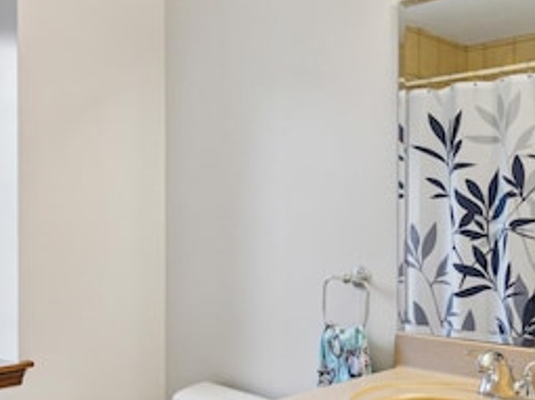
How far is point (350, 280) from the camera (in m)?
2.016
